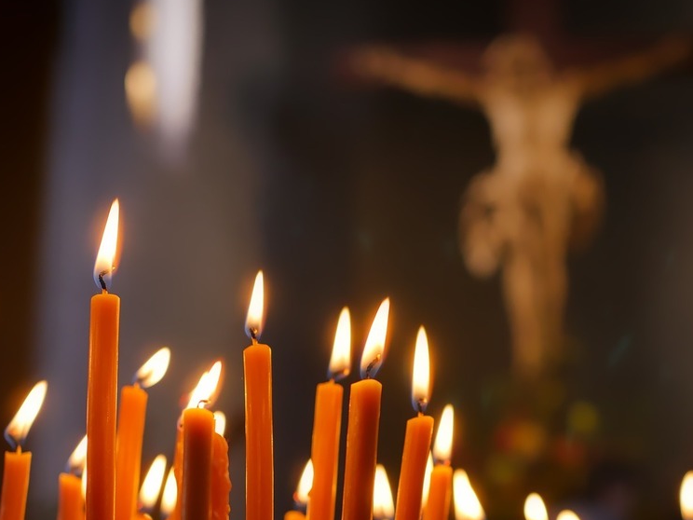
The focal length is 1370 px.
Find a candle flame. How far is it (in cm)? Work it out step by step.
Location: (107, 250)
Endpoints: (101, 290), (115, 198)
Apparent size = √((115 - 101)² + (290 - 198)²) = 93 px
Physical size ≈ 2.8 cm
Depth = focal length × physical size / apparent size = 1370 × 2.8 / 93 = 41.2 cm
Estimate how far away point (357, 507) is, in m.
0.399
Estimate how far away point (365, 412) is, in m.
0.399
